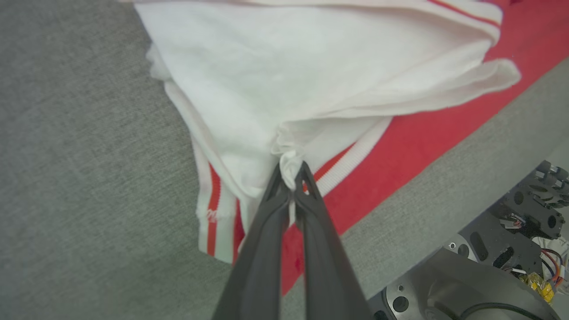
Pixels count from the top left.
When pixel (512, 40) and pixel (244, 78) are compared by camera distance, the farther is pixel (512, 40).
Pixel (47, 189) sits 8 centimetres from the camera.
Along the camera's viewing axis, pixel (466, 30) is 11 centimetres out.
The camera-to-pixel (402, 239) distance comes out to 12 centimetres.
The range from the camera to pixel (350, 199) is 11 centimetres.
